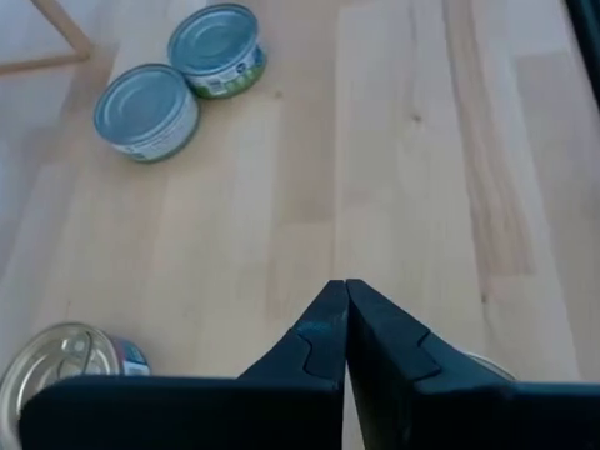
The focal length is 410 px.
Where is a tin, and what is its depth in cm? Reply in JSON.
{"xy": [215, 54], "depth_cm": 34.6}
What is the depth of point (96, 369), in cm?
24.1
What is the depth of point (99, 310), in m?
0.303
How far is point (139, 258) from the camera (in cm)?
31.5
